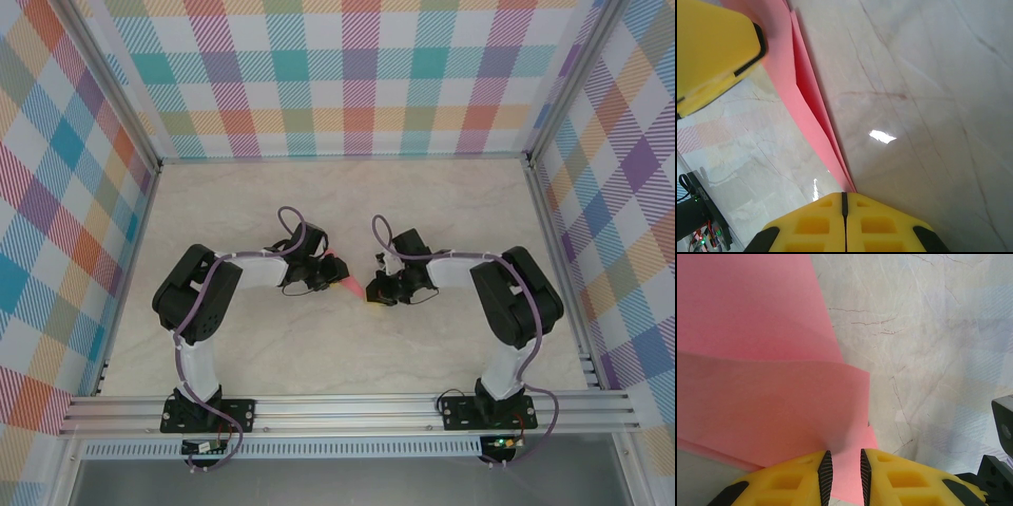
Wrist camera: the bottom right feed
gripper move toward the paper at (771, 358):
1 in left; 2 in up; 0 in back.
